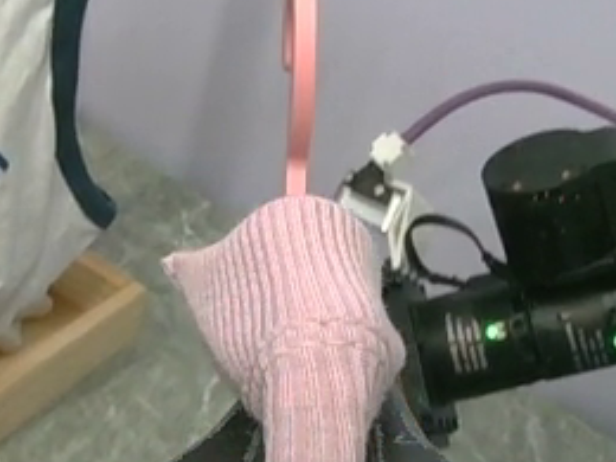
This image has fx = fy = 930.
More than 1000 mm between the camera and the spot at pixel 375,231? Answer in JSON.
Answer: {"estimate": false}
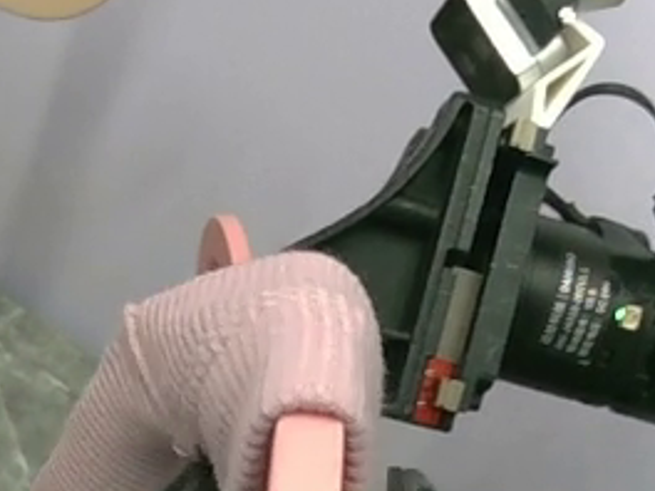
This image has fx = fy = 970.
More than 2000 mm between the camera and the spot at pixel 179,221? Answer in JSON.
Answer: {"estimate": false}
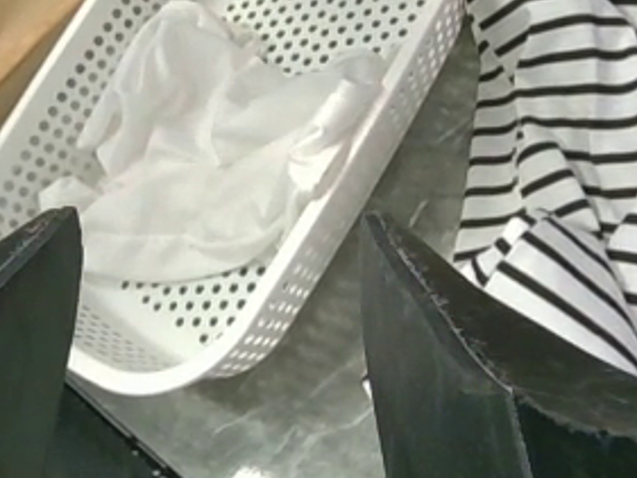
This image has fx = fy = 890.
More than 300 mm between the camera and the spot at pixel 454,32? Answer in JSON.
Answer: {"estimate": true}
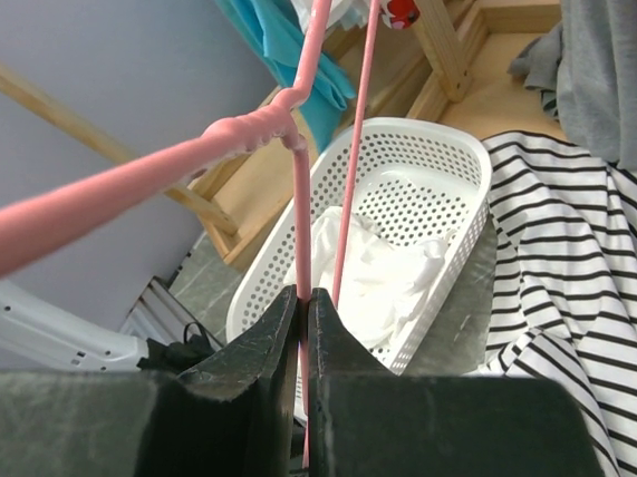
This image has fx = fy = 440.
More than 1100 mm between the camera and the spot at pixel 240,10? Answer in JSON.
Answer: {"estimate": false}
